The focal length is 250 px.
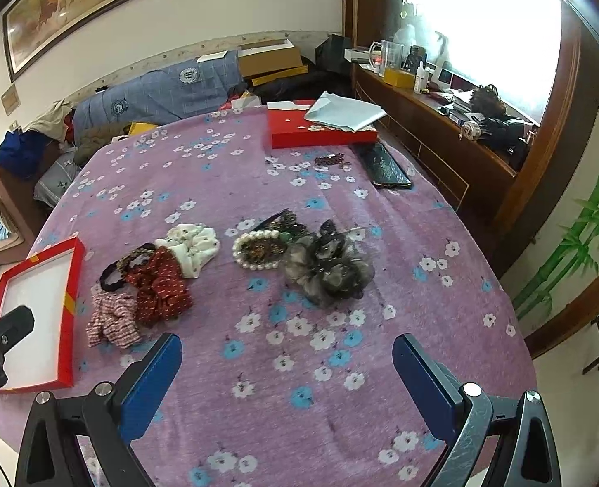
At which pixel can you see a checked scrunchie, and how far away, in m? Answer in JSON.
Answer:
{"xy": [113, 321], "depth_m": 0.227}

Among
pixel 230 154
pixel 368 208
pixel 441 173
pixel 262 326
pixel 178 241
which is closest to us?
pixel 262 326

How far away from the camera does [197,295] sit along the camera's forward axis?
28.9cm

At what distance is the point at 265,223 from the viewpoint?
12.70 inches

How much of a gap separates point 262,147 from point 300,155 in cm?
9.1

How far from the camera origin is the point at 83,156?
4.085 ft

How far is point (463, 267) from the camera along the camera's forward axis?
1.023 feet

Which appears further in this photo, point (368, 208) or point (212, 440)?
point (368, 208)

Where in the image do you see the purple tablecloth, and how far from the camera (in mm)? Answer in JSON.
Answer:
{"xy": [301, 393], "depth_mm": 217}

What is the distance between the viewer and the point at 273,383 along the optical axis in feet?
0.734

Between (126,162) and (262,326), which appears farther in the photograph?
(126,162)

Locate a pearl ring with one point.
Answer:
[257,249]

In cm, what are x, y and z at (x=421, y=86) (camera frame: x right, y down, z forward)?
(38.9, -50.4, 62.7)

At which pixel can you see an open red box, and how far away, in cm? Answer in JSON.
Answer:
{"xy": [74, 294], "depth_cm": 27.0}

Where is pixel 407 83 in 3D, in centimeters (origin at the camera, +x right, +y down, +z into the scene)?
(35.4, -52.5, 65.2)

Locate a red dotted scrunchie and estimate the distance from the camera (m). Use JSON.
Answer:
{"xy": [162, 286], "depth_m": 0.257}

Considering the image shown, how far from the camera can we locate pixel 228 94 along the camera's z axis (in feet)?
4.522

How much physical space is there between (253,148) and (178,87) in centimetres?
135.0

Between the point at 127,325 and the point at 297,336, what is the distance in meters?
0.194

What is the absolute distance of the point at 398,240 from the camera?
1.133ft

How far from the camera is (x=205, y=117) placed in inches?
25.38

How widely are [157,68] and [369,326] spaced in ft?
6.900
